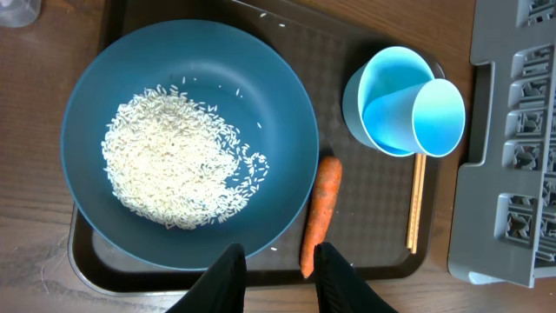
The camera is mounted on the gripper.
Prompt: Seen from the reverse side of a transparent slide of this photo, which side of the carrot is the rice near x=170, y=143 on: left or right?
A. left B. right
Response: B

Prompt: If the photo were cut along a vertical line running between the carrot and the rice, which piece would hold the rice, the left or right one?
A. left B. right
Response: A

